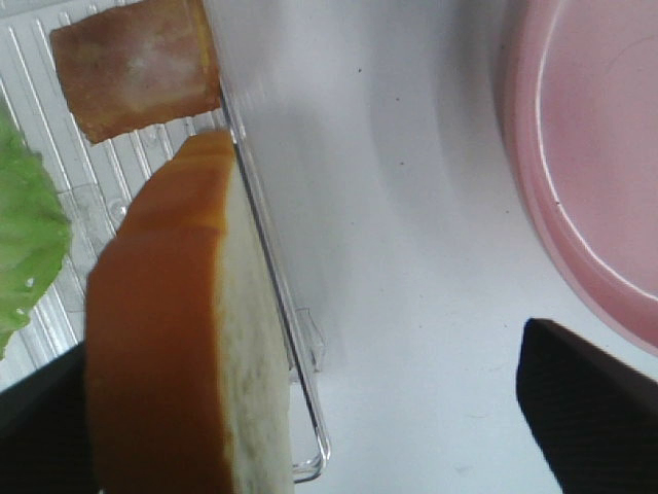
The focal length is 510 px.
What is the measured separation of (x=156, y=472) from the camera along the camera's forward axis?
76 millimetres

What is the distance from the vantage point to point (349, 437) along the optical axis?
0.234 meters

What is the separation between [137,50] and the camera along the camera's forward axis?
186mm

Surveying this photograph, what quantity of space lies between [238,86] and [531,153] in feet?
0.363

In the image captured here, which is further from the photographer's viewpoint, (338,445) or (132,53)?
(338,445)

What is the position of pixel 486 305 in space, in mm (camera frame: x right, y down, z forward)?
(68, 34, 217)

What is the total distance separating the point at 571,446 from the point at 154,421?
7.9 cm

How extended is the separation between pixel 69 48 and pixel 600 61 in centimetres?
19.2

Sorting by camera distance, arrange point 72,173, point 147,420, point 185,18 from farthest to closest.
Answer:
point 72,173, point 185,18, point 147,420

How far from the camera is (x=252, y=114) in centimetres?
19.8

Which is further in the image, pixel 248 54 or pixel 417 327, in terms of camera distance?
pixel 417 327

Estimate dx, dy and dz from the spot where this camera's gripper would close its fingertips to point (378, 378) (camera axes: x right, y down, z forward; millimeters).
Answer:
(23, 37, 106)

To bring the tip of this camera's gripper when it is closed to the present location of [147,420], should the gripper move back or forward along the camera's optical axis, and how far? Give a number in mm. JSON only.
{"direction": "back", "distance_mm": 44}

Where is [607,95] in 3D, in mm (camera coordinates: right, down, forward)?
(104, -48, 190)

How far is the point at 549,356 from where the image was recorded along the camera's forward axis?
4.21 inches

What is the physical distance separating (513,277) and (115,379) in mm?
176

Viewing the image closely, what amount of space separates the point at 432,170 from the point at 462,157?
1.3 centimetres

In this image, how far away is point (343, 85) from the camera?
0.642 ft

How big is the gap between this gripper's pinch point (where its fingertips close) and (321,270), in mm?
95

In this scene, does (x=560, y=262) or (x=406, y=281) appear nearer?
(x=560, y=262)

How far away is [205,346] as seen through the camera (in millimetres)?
79

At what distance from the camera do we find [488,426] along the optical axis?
0.761 feet

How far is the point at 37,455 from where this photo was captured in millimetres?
82

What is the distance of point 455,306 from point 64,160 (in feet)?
0.561

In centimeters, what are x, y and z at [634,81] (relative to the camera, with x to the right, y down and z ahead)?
(11.4, -5.3, 18.9)

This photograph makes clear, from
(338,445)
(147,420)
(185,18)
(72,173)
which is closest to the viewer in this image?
(147,420)

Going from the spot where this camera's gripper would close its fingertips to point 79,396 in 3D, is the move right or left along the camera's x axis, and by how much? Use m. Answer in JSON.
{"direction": "left", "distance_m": 0.045}
